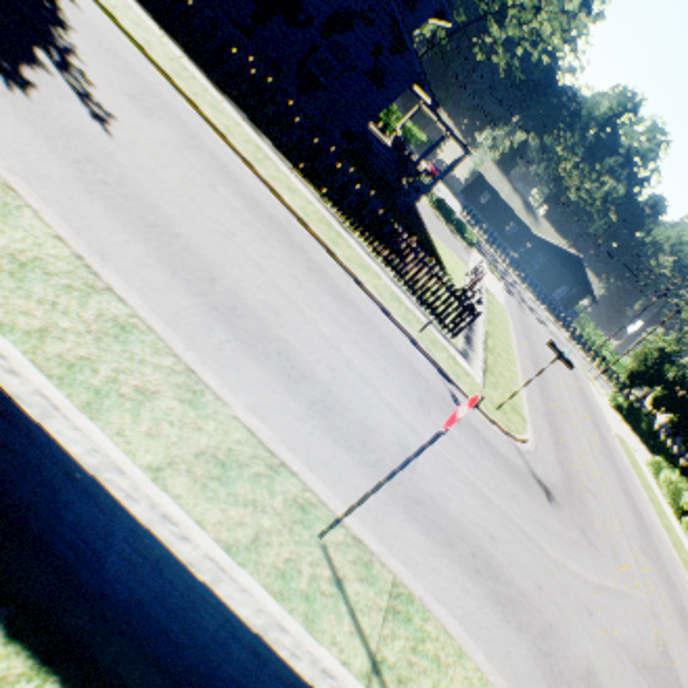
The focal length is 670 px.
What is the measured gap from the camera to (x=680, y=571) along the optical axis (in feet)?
74.4

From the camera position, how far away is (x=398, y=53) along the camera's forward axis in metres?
24.1

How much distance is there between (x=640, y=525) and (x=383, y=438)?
16486 mm

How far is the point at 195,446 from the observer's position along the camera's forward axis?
6.94 metres

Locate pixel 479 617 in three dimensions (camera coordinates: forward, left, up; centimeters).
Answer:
(893, -188, -366)

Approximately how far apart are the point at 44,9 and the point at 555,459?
16570 millimetres

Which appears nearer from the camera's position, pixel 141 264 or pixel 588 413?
pixel 141 264

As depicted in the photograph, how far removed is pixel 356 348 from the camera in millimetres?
12954

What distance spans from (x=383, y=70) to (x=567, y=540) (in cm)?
1791

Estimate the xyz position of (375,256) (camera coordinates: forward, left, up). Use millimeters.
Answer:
(19761, -1059, 2617)

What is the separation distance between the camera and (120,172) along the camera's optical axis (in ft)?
34.4

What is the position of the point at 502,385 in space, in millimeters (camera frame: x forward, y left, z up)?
(20822, -5161, -1313)

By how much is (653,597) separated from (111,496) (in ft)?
54.7

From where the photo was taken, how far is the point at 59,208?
8.52 meters

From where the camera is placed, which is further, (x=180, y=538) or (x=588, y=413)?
(x=588, y=413)

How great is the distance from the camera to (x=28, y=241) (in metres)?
7.34

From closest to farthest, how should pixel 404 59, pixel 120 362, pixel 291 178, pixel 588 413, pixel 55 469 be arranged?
pixel 55 469, pixel 120 362, pixel 291 178, pixel 404 59, pixel 588 413

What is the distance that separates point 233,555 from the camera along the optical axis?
6219mm

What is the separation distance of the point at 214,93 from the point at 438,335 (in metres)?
8.87

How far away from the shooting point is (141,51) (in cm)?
1624

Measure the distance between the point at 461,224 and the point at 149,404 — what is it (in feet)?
147

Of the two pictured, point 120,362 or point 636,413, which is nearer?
point 120,362

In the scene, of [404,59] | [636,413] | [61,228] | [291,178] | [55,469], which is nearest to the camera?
[55,469]
